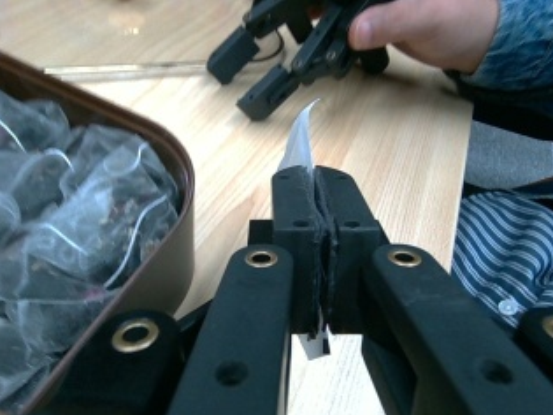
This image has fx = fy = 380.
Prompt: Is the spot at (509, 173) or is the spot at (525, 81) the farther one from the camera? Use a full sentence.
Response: Out of the spot at (509, 173) and the spot at (525, 81), the one further from the camera is the spot at (509, 173).

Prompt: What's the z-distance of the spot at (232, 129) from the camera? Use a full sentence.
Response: The spot at (232, 129) is at a depth of 264mm.

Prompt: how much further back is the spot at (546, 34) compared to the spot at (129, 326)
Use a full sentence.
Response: Compared with the spot at (129, 326), the spot at (546, 34) is farther from the lens by 211mm.

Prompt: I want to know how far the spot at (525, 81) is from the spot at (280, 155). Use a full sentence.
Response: Measured point to point, the spot at (525, 81) and the spot at (280, 155) are 215mm apart.

